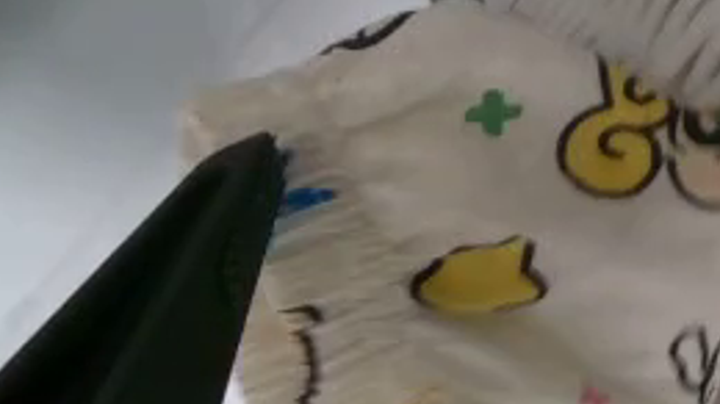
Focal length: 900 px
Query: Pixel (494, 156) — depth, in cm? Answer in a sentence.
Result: From where the picture was taken, pixel (494, 156) is about 14.4 centimeters away.
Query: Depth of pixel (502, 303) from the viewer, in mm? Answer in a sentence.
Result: Pixel (502, 303) sits 152 millimeters from the camera.
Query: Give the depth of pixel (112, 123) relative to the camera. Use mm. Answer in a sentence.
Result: From the viewpoint of this photo, pixel (112, 123) is 585 millimeters away.
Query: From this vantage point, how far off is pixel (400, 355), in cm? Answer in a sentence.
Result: Relative to the camera, pixel (400, 355) sits at a depth of 15.6 centimeters.
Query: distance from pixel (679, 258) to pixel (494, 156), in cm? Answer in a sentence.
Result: The segment joining pixel (679, 258) and pixel (494, 156) has a length of 3.8 centimeters.
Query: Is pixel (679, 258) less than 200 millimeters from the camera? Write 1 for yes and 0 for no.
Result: 1
